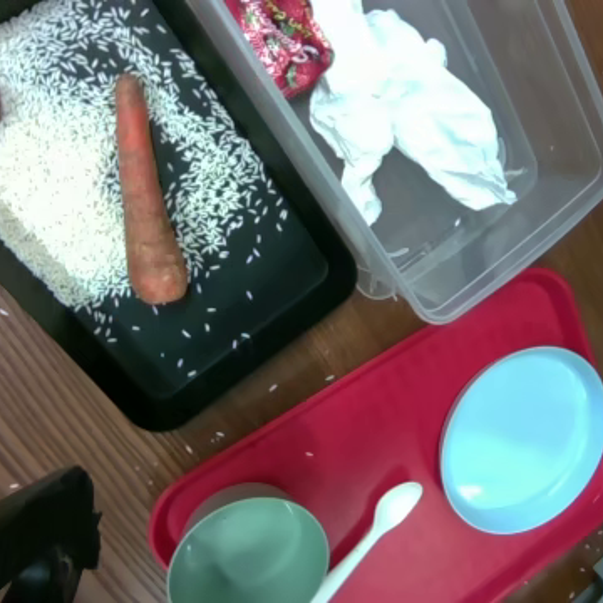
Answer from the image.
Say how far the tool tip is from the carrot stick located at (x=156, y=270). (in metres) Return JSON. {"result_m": 0.284}
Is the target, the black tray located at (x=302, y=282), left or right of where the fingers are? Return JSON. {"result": "left"}
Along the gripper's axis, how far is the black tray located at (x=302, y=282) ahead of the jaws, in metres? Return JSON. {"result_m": 0.309}
